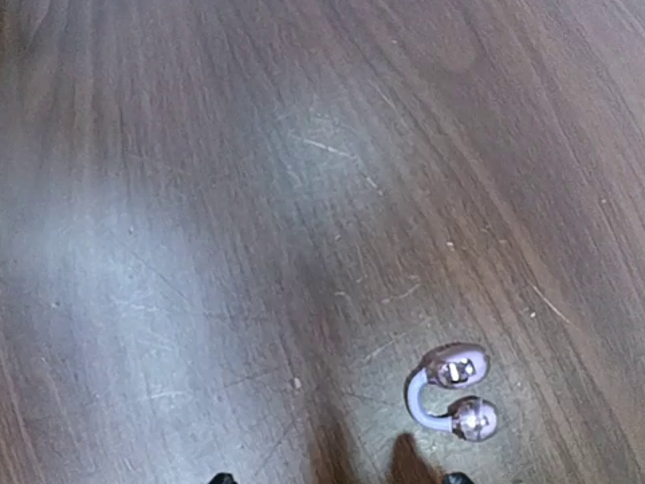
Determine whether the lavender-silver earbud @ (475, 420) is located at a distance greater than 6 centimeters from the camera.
Yes.
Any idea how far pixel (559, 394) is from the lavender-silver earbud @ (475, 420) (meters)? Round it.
About 0.03 meters.
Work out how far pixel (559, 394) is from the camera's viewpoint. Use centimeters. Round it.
About 13 centimeters.
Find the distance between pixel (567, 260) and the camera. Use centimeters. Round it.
About 14 centimeters.
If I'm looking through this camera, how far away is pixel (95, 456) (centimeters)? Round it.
About 13 centimeters.
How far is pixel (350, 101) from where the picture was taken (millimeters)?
About 163 millimeters.
